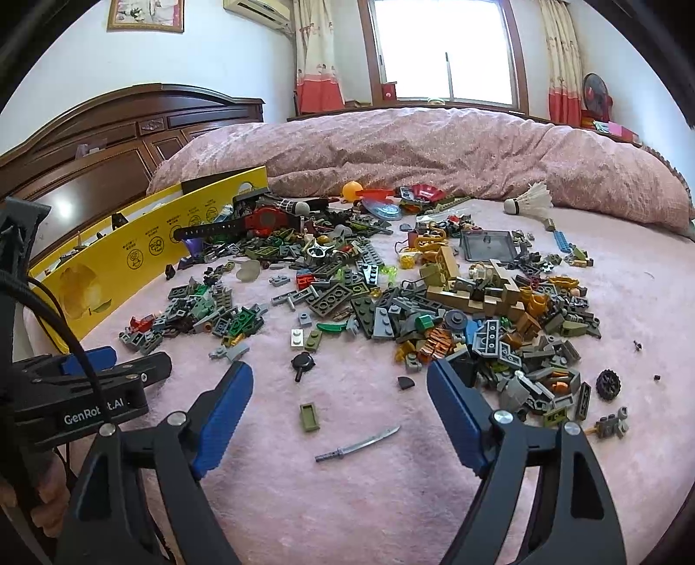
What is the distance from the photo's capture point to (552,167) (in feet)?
1.17

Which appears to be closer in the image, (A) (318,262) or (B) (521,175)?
(A) (318,262)

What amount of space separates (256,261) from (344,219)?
155mm

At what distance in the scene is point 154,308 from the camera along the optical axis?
9.48 inches

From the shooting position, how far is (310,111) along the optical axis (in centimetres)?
208.6

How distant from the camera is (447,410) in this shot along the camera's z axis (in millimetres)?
89

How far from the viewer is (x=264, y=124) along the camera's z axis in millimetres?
910

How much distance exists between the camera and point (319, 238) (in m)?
0.30

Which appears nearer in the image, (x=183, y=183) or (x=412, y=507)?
(x=412, y=507)

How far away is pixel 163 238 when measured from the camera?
1.049 ft

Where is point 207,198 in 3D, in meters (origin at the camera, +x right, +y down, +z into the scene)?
(-0.217, -0.152, 0.380)

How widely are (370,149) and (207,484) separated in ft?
1.96

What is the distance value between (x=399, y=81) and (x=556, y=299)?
9.512 ft

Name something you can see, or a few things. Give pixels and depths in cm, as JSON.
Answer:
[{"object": "bricks", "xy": [434, 304], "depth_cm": 18.6}]

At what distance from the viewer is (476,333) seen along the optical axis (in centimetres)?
14.7

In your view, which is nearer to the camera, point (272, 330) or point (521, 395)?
point (521, 395)

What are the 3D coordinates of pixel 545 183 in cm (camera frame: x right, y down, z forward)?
(37.9, -19.9, 35.4)

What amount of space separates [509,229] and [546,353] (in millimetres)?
253
